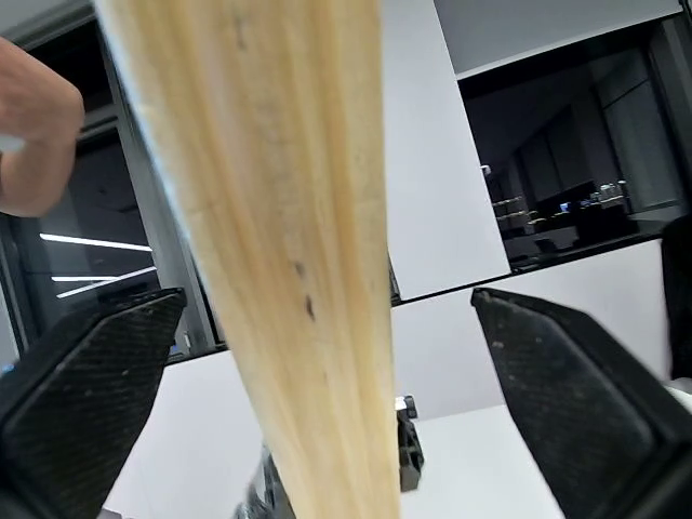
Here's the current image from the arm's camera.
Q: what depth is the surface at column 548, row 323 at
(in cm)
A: 6.6 centimetres
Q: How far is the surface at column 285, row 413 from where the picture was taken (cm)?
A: 8.6 centimetres
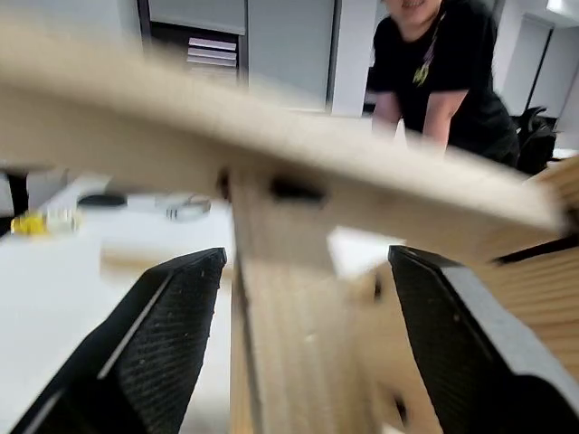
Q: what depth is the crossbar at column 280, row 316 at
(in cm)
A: 8.4 centimetres
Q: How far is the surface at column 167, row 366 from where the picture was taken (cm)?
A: 6.5 centimetres
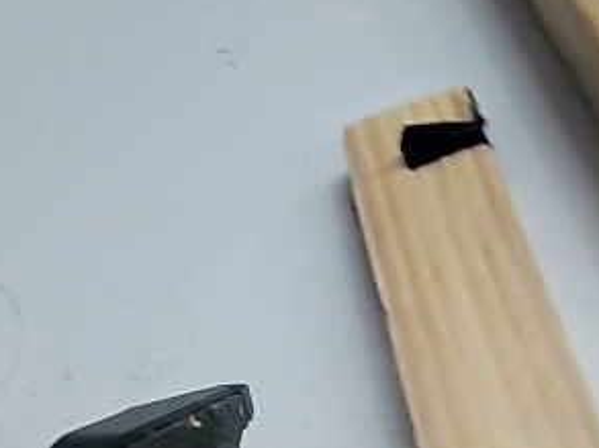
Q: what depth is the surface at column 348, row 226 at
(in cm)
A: 12.4 centimetres
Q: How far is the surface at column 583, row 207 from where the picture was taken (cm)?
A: 10.7 centimetres
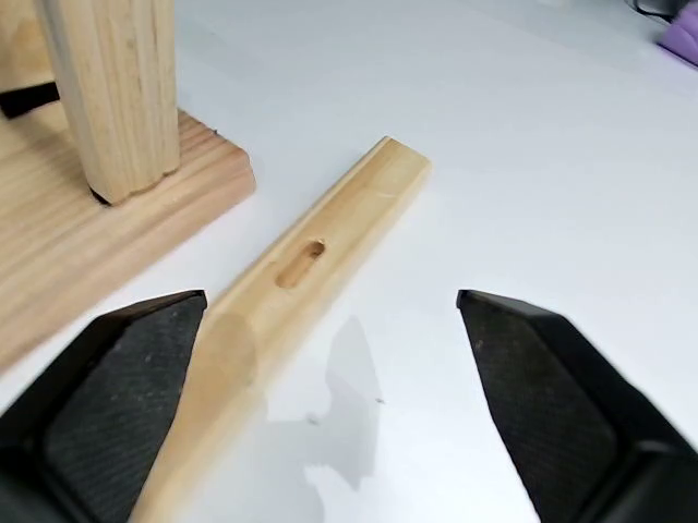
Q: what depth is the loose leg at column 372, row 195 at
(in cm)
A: 18.5 centimetres
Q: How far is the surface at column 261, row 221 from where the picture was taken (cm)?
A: 18.7 centimetres
